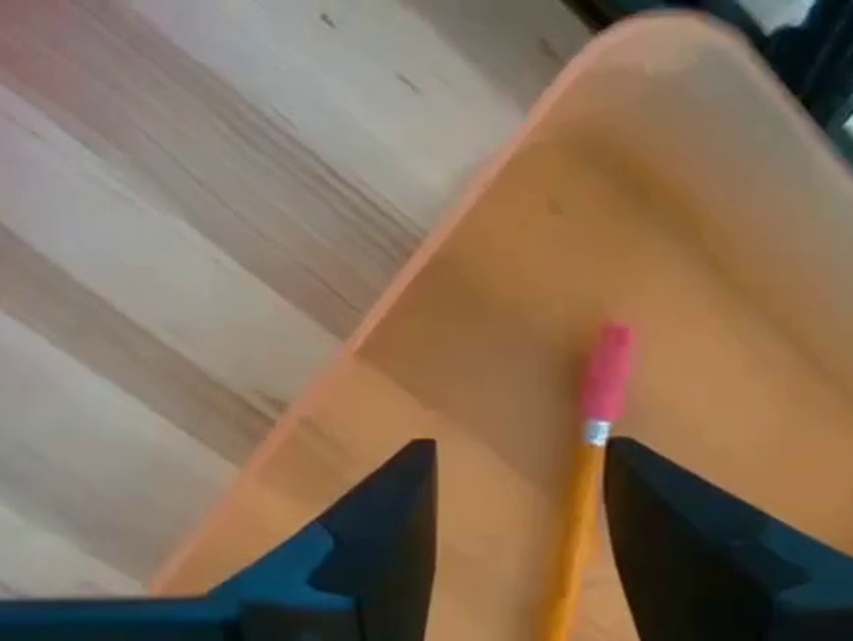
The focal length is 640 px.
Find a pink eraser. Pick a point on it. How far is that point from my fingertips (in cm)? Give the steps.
Where the fingertips would meet: pixel (530, 464), depth ≈ 10.9 cm
Pink eraser: pixel (610, 362), depth ≈ 17.3 cm
Forward = object depth - fingertip depth = 17.3 - 10.9 = 6.4 cm
Right of the fingertips ≈ 2.8 cm
Down from the fingertips ≈ -1.7 cm
Distance = √(forward² + right² + down²) = √(6.4² + 2.8² + (-1.7)²) = 7.2 cm
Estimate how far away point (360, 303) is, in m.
0.162
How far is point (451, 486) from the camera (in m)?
0.177
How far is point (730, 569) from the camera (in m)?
0.066
